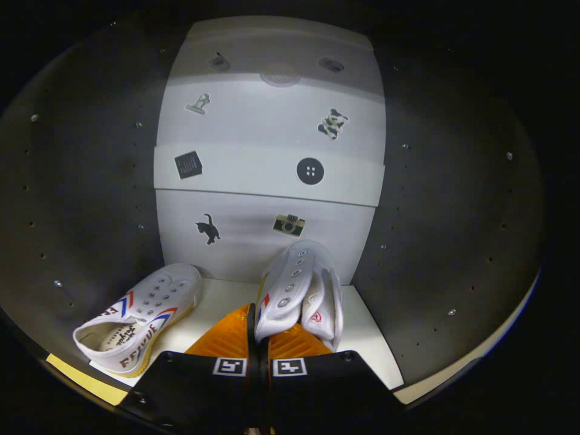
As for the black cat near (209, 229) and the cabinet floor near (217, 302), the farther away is the black cat.
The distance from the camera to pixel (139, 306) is 15.0 centimeters.
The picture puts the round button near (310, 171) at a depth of 27.0 centimeters.
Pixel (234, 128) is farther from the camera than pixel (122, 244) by 6.6 centimeters.
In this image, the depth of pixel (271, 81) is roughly 22.4 centimeters.
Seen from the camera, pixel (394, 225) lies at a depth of 24.4 centimeters.
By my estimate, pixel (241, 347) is 8.0 centimeters from the camera.
